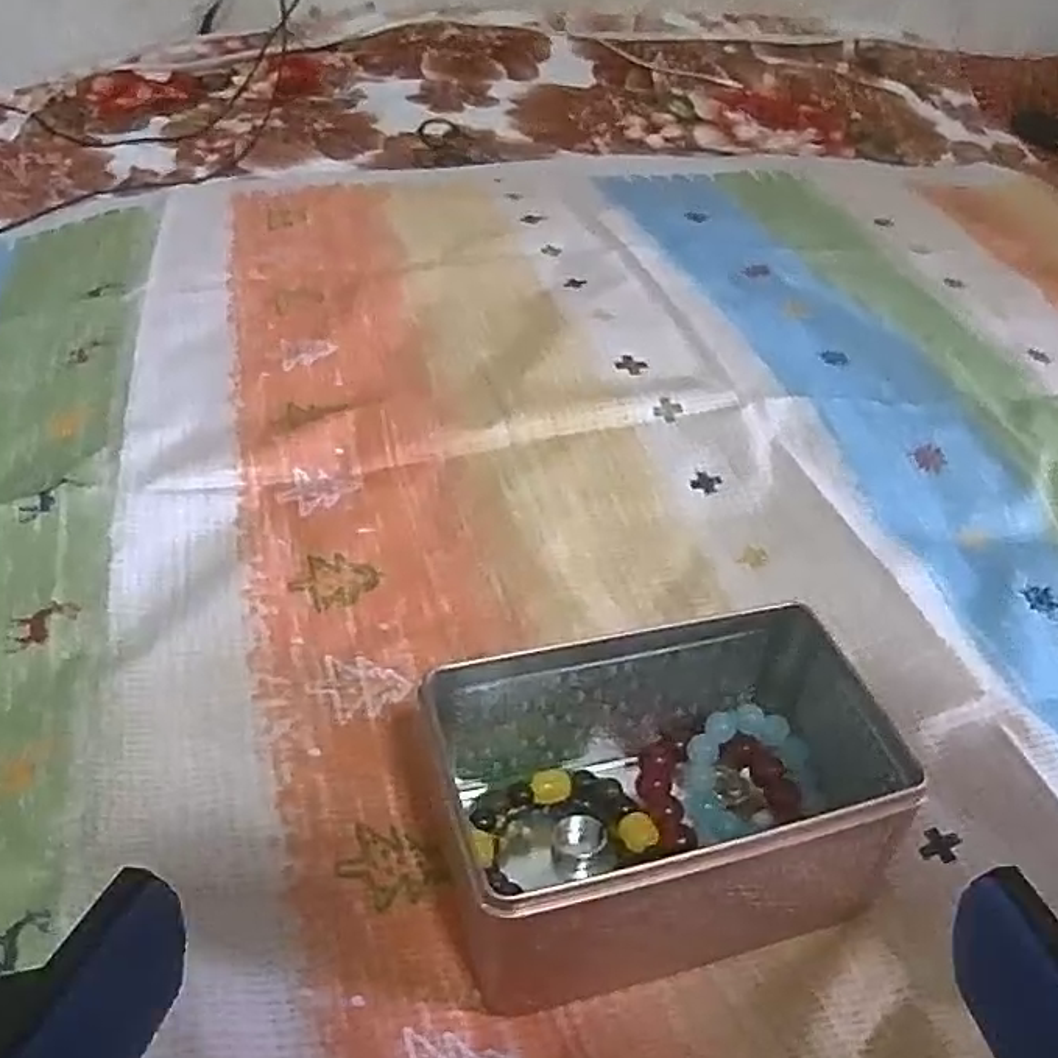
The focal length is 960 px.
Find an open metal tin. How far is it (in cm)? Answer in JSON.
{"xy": [703, 912], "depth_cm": 27.1}
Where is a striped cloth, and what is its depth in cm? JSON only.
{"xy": [7, 557], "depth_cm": 41.0}
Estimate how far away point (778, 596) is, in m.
0.430
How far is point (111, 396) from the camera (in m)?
0.509
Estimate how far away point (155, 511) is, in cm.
44.0
